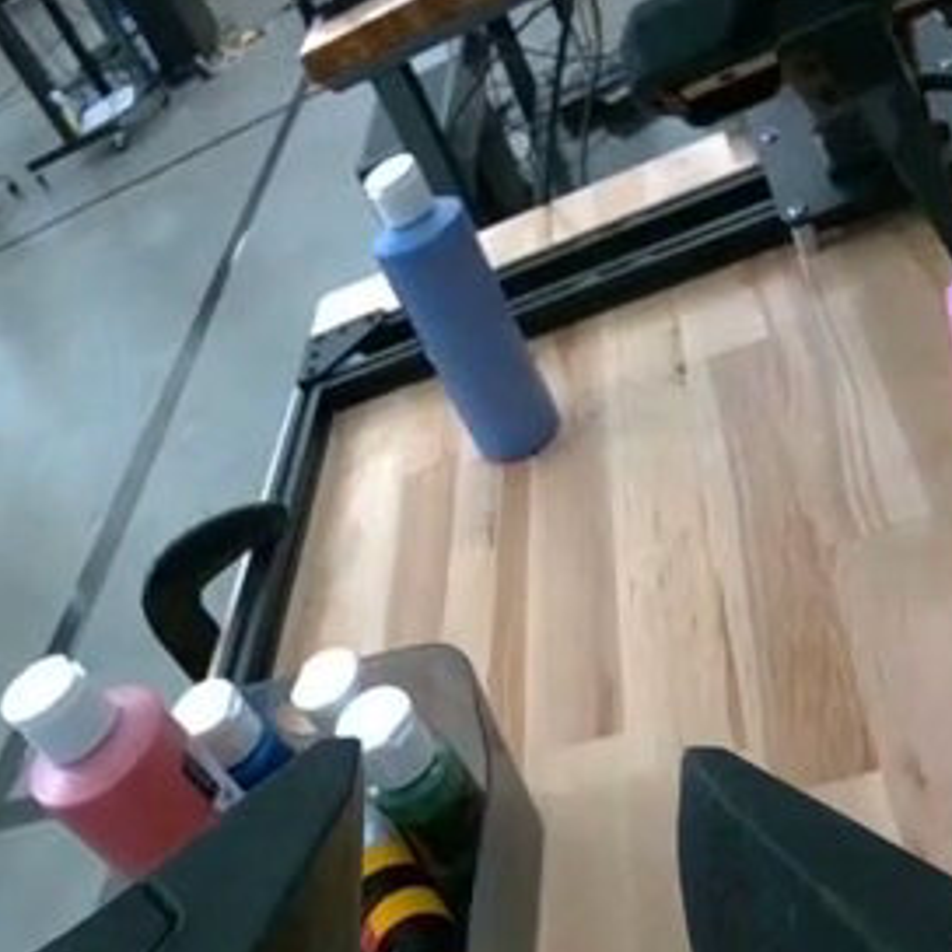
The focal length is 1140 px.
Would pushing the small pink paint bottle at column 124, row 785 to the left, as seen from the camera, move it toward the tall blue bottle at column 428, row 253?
no
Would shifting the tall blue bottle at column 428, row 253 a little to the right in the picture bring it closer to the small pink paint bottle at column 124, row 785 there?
no
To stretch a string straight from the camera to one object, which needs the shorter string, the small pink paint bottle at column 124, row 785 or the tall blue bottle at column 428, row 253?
the small pink paint bottle
